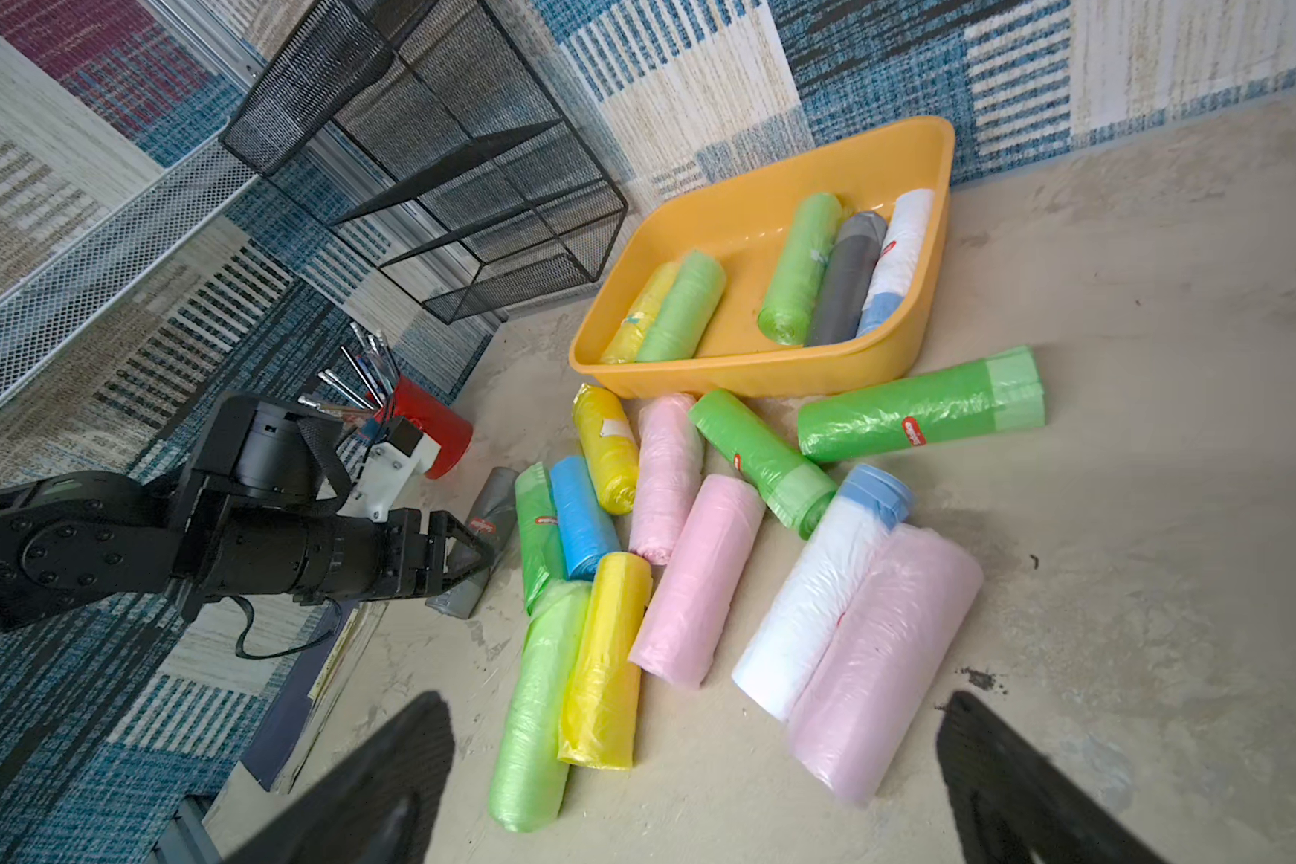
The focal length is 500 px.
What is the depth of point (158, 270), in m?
0.59
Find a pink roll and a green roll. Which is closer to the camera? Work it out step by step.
Pink roll: pixel (868, 685), depth ≈ 25.0 cm
Green roll: pixel (978, 398), depth ≈ 30.6 cm
Compare the depths: 25.0 < 30.6
Closer to the camera: pink roll
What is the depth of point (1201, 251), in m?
0.33
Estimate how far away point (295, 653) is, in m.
0.69
